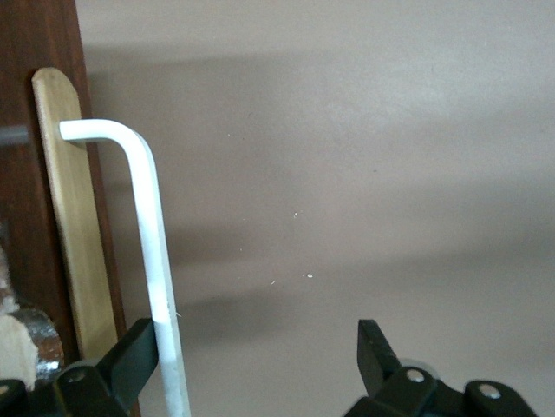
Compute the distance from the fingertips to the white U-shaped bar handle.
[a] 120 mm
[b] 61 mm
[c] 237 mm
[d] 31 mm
[a] 120 mm
